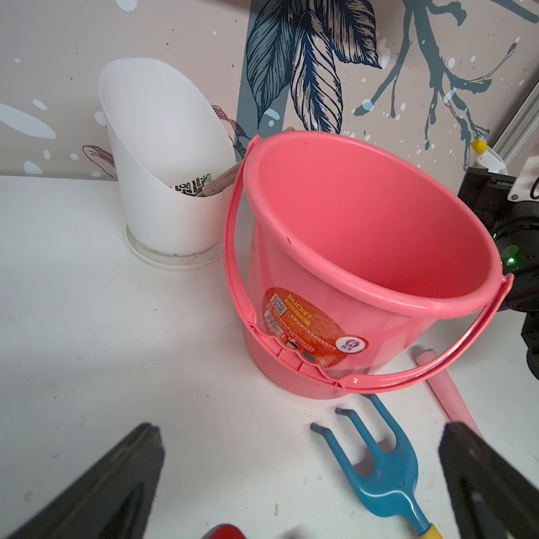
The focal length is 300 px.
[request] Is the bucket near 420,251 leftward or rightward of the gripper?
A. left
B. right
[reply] B
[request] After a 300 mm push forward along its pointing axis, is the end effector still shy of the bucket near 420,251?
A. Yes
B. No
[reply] B
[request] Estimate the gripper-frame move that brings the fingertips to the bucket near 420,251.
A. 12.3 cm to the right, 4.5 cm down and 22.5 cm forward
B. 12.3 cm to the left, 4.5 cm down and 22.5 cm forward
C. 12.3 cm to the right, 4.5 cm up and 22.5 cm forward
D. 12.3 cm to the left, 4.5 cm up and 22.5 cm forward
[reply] A
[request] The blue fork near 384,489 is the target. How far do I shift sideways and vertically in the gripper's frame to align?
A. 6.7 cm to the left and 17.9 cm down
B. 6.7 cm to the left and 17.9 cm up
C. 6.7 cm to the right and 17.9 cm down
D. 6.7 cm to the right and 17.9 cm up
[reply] C
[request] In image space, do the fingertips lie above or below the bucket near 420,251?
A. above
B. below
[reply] B
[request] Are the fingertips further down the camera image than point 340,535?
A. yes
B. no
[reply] B
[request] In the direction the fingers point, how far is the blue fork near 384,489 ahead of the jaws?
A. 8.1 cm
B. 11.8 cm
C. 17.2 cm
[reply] A
